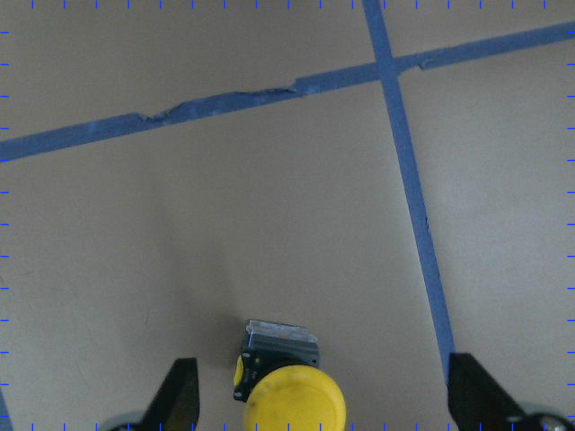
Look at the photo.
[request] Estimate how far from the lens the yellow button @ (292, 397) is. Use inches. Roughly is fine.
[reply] 6 in
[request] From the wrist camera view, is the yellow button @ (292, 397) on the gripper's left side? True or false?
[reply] true
